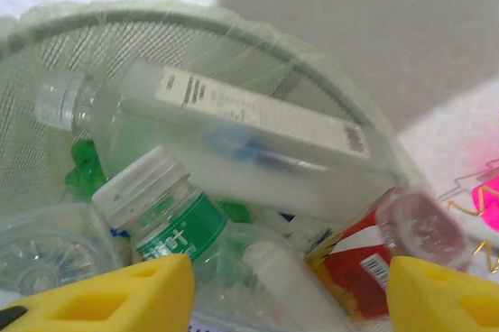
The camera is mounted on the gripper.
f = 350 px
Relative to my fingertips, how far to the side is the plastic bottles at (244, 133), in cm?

2.7 centimetres to the left

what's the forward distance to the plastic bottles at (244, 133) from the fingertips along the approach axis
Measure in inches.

4.3 inches

